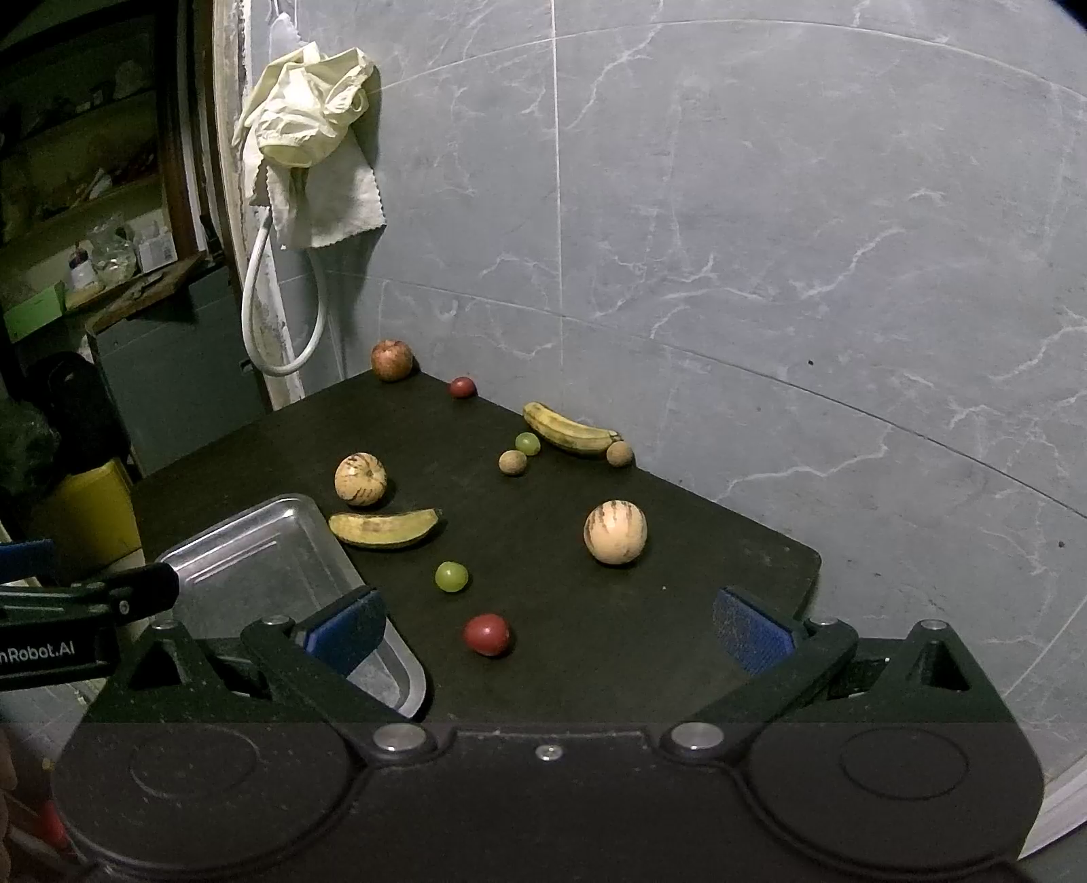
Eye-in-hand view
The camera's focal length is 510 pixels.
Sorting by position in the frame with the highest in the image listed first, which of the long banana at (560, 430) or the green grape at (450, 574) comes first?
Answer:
the long banana
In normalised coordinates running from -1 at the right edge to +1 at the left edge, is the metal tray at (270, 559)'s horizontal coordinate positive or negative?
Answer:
positive
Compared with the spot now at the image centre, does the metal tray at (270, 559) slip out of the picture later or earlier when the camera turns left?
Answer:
later
